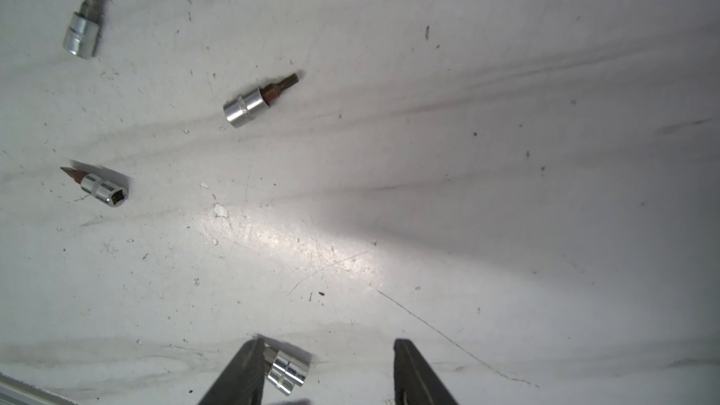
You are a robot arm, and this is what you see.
fingertips → the metal rail at column 16, row 402: 29.8 cm
